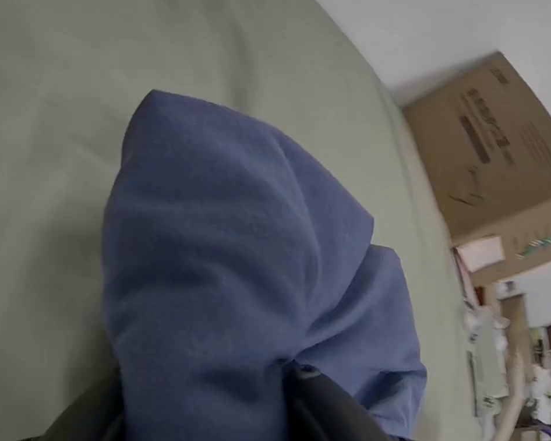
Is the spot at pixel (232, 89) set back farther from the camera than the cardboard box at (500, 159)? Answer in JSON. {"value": false}
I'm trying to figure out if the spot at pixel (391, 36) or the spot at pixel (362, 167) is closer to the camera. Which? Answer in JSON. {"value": "spot at pixel (362, 167)"}
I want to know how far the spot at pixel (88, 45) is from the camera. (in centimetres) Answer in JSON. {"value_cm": 13.6}
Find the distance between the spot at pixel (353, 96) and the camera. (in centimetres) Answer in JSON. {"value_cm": 55.6}
